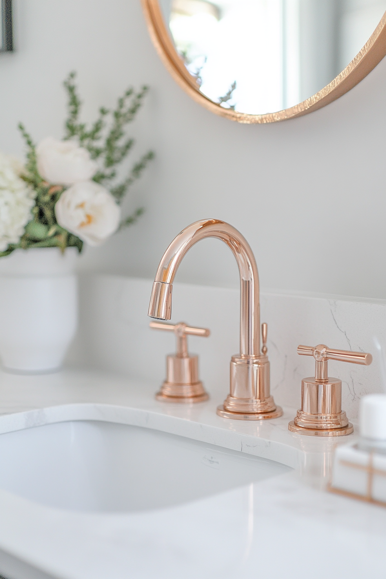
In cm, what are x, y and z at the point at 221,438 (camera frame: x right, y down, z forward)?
(3, 19, 79)

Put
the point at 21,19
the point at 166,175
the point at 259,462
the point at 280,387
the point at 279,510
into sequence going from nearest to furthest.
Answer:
the point at 279,510 → the point at 259,462 → the point at 280,387 → the point at 166,175 → the point at 21,19

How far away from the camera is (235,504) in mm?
565

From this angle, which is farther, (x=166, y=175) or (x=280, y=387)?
(x=166, y=175)

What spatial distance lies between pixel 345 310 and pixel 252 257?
0.45 feet

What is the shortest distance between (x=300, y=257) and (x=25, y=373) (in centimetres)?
52

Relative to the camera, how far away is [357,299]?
2.81 ft

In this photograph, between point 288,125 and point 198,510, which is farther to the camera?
point 288,125

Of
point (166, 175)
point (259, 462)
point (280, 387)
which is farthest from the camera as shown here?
point (166, 175)

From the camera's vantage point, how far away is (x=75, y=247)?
1091 mm

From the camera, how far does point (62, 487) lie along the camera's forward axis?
0.92m

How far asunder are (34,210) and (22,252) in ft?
0.26

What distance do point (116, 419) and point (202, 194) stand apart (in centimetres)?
39

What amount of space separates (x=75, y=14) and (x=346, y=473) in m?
1.01

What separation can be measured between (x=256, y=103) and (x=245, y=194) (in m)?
0.14

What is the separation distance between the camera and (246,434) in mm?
764

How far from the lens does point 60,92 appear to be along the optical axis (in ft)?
4.15

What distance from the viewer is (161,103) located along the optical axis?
3.57ft

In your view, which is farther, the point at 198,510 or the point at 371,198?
the point at 371,198

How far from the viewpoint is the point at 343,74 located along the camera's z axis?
0.82m

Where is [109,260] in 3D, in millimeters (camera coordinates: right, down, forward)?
(-158, -55, 1205)

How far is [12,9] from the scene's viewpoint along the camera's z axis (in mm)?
1316

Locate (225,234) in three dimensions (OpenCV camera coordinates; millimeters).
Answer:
(42, -69, 802)
